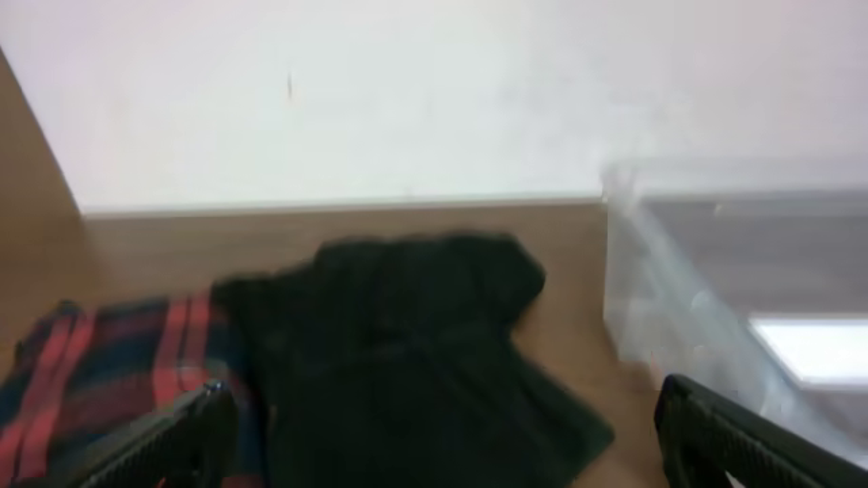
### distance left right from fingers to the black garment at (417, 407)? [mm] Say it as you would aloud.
left by eleven millimetres

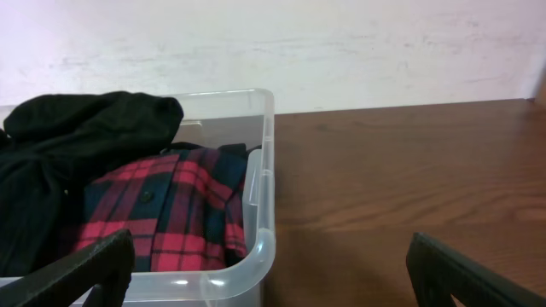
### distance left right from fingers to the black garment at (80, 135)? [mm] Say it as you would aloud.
left by one hundred ninety millimetres

